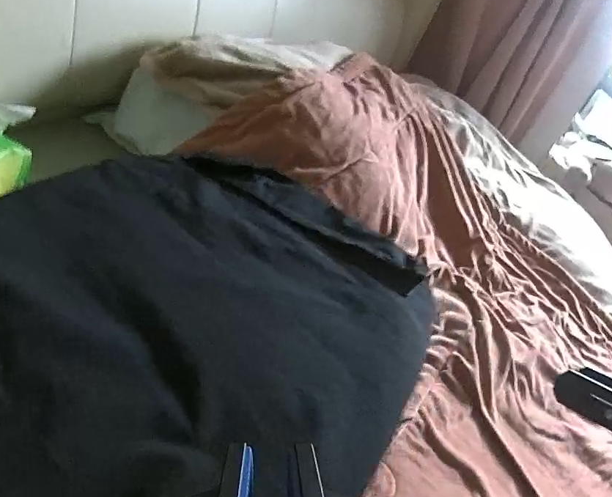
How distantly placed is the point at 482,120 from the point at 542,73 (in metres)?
0.330

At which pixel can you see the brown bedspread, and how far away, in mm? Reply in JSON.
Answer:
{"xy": [519, 344], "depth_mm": 609}

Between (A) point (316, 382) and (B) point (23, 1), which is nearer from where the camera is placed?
(A) point (316, 382)

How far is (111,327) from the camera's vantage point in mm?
159

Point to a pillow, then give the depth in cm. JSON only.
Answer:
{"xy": [174, 110], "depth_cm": 52.7}

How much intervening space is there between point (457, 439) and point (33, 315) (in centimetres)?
42.7

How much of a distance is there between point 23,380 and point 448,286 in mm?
582

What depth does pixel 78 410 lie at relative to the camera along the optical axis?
0.407ft

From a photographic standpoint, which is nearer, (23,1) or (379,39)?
(23,1)

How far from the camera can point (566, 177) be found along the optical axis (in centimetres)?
142.9

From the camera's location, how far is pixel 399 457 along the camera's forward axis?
37.6 centimetres

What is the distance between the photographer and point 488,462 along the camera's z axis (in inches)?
16.67

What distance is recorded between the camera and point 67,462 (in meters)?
0.109

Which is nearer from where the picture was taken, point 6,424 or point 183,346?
point 6,424

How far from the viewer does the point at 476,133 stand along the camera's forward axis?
107.4cm

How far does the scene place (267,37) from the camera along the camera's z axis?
787 mm

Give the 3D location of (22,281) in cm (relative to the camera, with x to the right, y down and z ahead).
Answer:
(-11.5, 0.9, 15.8)

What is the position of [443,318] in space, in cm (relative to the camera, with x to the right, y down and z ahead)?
(18.2, 8.7, 57.1)

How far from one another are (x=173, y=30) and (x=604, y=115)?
88.46 inches
